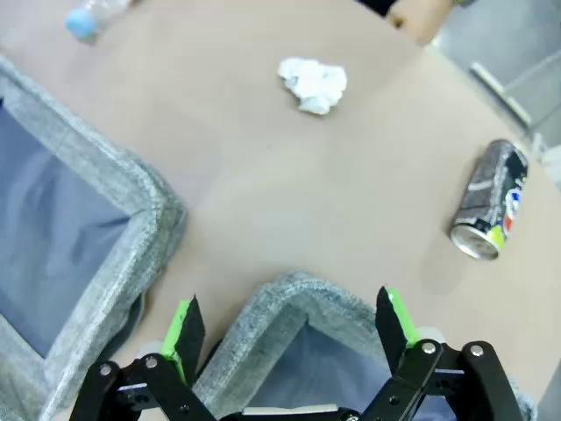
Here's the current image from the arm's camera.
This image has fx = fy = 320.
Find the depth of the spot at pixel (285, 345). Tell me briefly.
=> I'd say 0.233 metres.
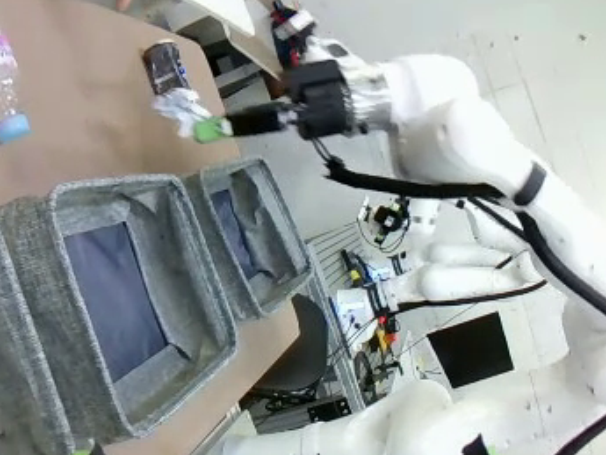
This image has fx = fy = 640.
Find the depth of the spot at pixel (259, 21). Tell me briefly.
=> I'd say 2.643 metres.
